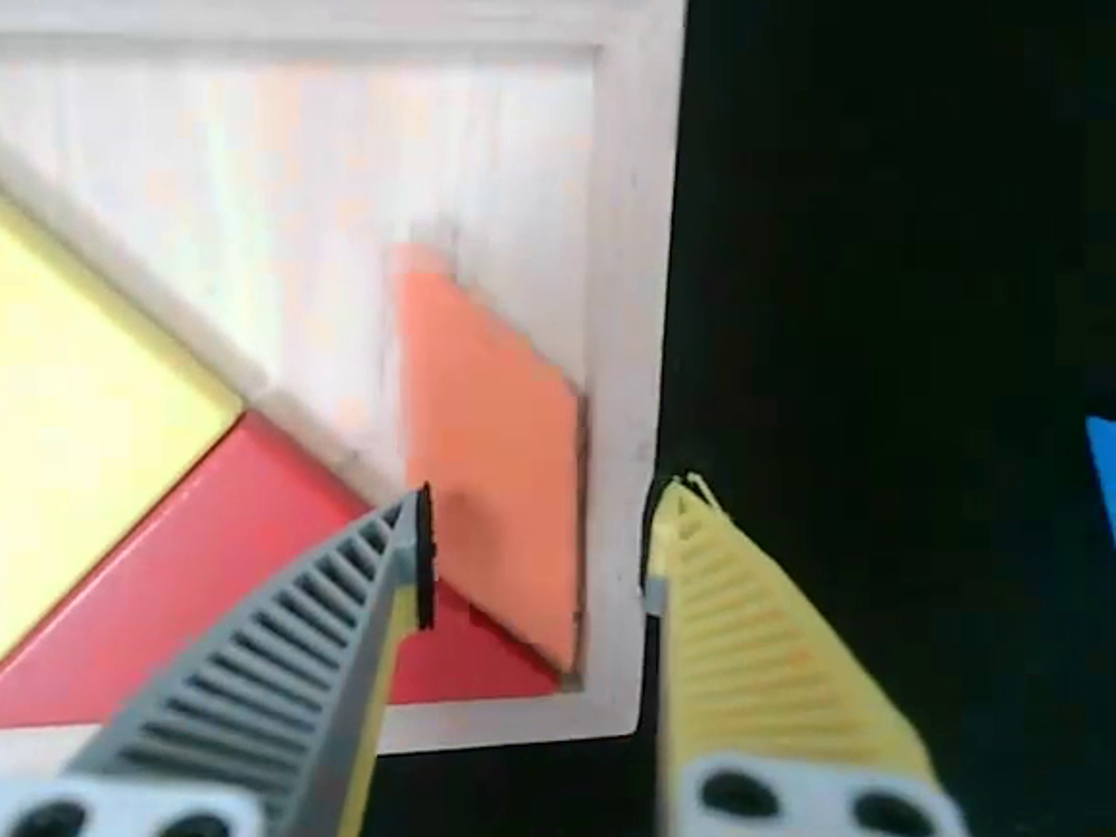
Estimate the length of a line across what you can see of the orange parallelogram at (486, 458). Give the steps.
Real span ≈ 2.7 cm
Opposite edges: (406, 462), (581, 455)
Span in pixels = √((581 - 406)² + (462 - 455)²) = 175 px
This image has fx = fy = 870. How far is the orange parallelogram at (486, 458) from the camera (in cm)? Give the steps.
Depth = focal length · real span / span in pixels = 870 · 2.7 / 175 = 13.4 cm
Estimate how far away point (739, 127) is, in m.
0.123
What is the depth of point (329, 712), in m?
0.085
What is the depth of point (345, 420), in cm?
12.8
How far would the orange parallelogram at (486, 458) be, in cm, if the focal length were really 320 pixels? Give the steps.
Depth = focal length · real span / span in pixels = 320 · 2.7 / 175 = 4.9 cm
